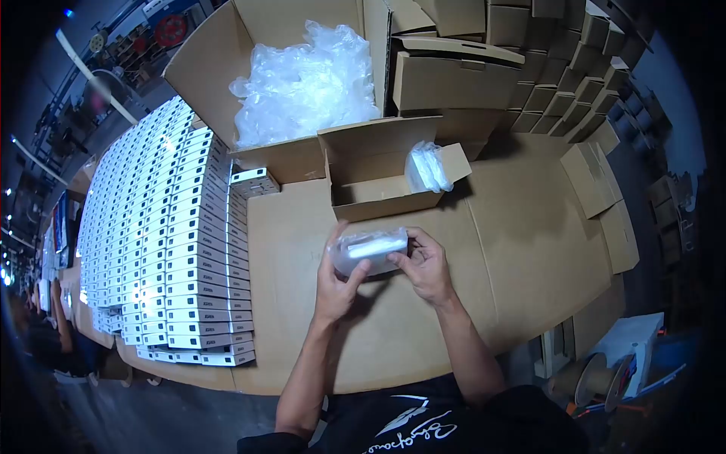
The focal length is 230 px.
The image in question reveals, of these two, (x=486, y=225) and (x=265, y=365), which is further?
(x=486, y=225)

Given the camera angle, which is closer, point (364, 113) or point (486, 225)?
point (364, 113)

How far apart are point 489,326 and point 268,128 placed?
0.596 meters

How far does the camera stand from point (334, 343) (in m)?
0.418

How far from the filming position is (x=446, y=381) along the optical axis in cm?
40.1

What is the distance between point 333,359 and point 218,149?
19.22 inches

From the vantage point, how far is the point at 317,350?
336 mm

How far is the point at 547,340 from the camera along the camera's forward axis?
91.1 centimetres

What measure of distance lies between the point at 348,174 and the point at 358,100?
15.7cm

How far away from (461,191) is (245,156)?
47.9 cm

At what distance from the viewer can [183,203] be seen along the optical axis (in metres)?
0.339

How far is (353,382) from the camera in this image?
0.384 meters

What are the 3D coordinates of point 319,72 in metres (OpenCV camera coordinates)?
(-0.079, -0.317, 0.397)

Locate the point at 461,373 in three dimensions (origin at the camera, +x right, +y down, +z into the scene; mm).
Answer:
(189, 264, 331)

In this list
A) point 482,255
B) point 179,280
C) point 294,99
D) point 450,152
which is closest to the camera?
point 179,280

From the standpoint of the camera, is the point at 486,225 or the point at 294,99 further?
the point at 486,225

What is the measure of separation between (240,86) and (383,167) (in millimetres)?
353

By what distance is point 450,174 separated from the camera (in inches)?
15.83

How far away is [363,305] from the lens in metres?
0.440

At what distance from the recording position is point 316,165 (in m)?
0.481

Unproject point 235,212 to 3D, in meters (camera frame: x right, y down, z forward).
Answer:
(-0.265, -0.032, 0.458)

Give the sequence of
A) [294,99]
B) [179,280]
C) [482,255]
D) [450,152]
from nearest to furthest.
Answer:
[179,280] < [294,99] < [450,152] < [482,255]

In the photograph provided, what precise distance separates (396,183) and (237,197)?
1.181 feet
